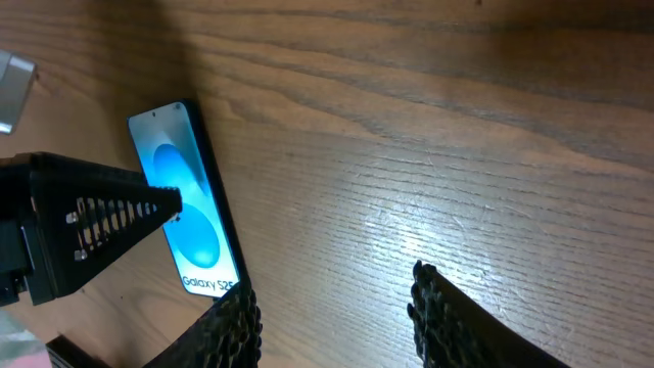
the smartphone sideways correction (inches; count right as positive): -4.5
